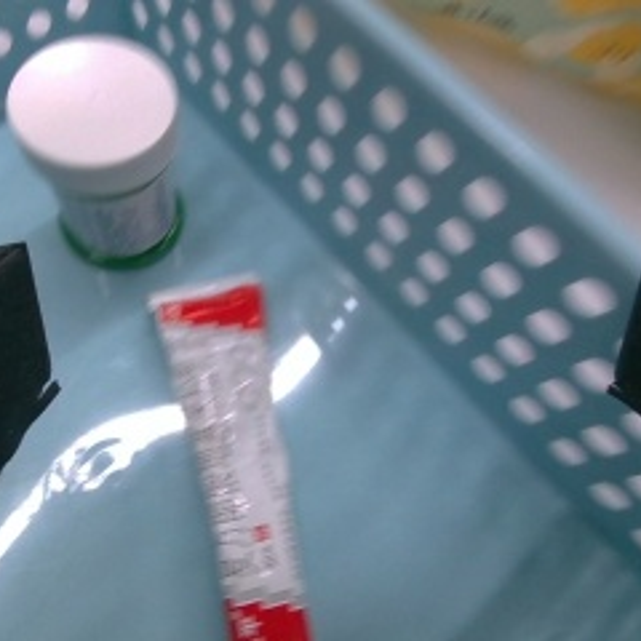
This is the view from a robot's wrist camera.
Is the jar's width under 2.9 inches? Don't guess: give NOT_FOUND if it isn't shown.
Yes

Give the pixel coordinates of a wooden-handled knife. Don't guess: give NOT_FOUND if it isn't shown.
NOT_FOUND

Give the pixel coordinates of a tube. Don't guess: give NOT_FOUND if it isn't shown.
(x=233, y=452)

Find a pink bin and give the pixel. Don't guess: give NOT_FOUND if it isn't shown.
NOT_FOUND

